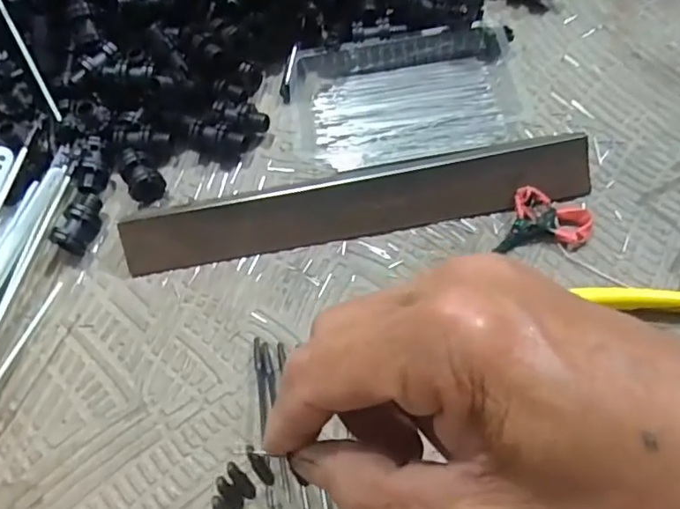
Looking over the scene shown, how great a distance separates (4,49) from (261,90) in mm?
191

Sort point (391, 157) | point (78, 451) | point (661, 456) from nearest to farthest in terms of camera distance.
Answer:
point (661, 456) < point (78, 451) < point (391, 157)

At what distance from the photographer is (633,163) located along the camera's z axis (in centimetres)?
35.0

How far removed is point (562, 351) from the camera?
11.4 cm

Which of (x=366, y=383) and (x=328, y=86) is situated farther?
(x=328, y=86)

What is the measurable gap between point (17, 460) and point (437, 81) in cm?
34.8

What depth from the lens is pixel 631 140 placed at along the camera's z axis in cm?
35.9

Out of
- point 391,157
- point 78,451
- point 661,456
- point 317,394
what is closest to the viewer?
point 661,456

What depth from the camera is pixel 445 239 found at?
1.099 ft

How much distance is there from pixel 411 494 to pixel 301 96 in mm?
328

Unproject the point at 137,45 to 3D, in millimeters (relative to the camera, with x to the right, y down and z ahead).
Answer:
(-144, -149, 393)

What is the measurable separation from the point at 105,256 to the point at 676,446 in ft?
1.086

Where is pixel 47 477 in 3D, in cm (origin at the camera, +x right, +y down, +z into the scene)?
(-15.4, 11.8, 29.0)

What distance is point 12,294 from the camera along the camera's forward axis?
1.106ft

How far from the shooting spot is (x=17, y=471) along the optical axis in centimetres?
29.3

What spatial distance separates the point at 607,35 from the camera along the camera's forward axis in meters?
0.408

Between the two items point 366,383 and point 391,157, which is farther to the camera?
point 391,157

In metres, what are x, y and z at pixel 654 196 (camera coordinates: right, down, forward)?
(0.188, -0.035, 0.336)

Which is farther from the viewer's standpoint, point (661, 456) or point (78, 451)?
point (78, 451)

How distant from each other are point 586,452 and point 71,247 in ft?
1.059

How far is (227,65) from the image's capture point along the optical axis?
389 millimetres

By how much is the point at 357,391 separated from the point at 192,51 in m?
0.330

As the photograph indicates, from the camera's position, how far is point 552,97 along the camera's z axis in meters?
0.381
